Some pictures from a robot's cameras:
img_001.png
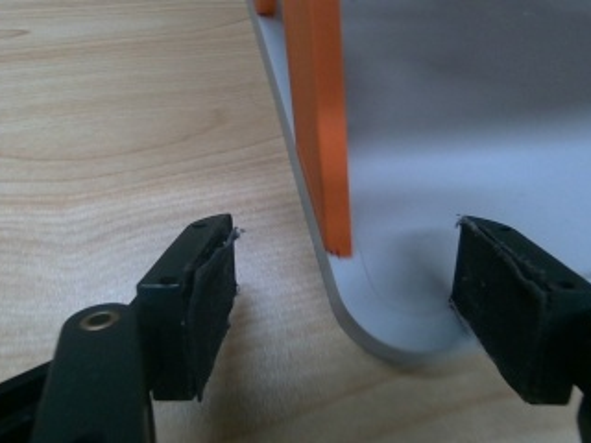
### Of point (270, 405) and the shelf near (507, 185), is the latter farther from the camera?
yes

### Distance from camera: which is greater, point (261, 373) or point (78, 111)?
point (78, 111)

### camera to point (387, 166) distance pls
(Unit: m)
0.13

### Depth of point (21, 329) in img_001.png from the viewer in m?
0.11

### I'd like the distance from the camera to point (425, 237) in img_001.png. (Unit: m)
0.12

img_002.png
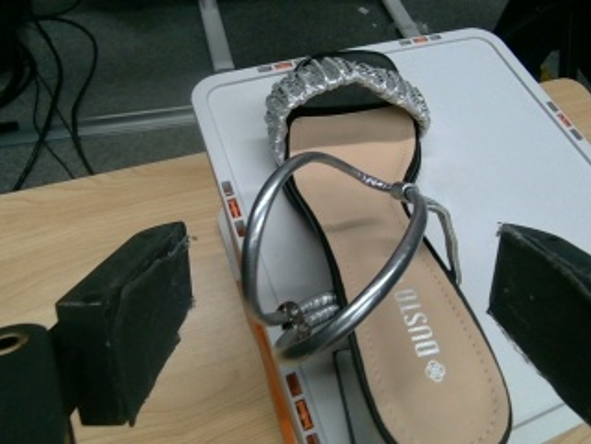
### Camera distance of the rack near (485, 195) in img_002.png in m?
0.24

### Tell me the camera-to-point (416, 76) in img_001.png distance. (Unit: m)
0.15

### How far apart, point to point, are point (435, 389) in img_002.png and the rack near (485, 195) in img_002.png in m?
0.14

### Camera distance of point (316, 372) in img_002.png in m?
0.18

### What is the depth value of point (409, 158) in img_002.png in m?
0.23

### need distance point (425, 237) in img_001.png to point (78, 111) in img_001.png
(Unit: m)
0.13

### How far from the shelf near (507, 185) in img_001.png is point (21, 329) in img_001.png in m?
0.15

